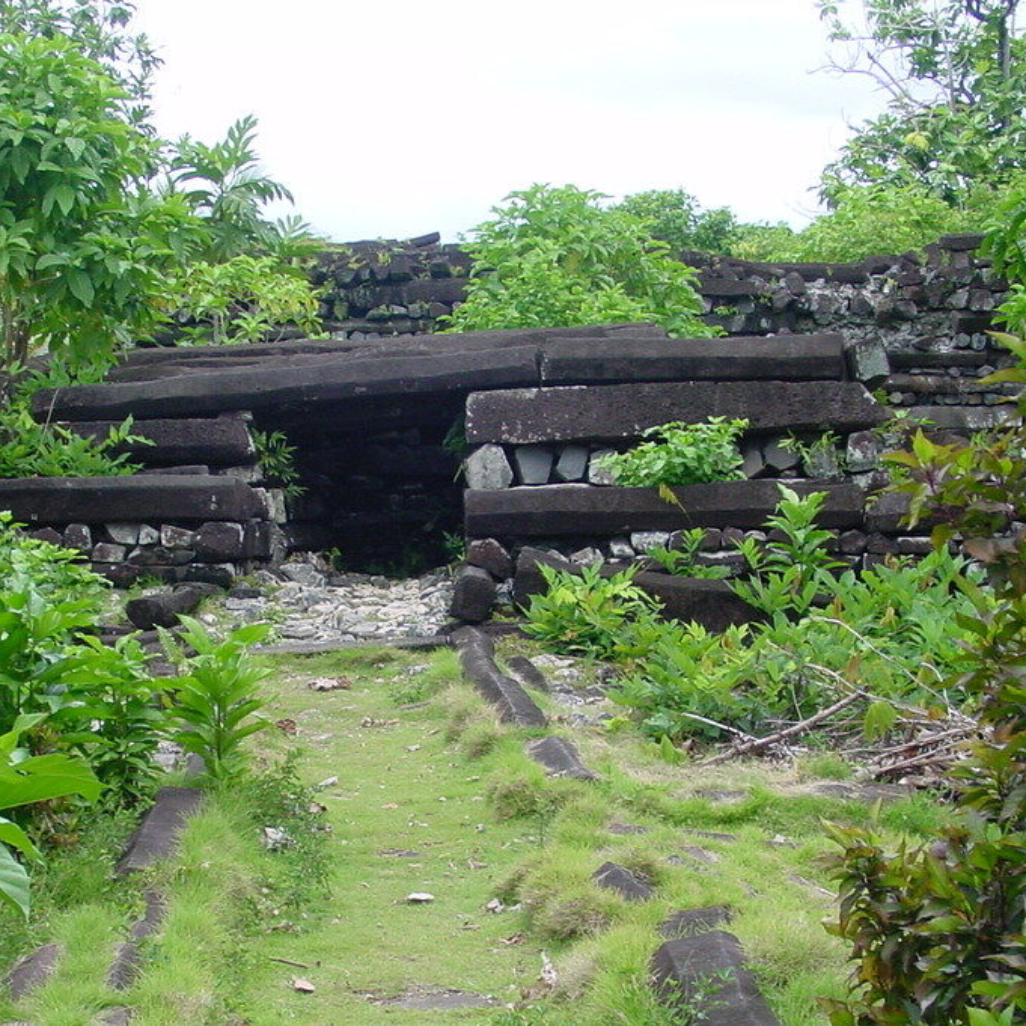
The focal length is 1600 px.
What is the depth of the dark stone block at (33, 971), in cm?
453.9
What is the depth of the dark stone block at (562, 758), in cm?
676.6
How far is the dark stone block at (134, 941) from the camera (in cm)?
478.9
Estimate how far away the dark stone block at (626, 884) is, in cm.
515.6
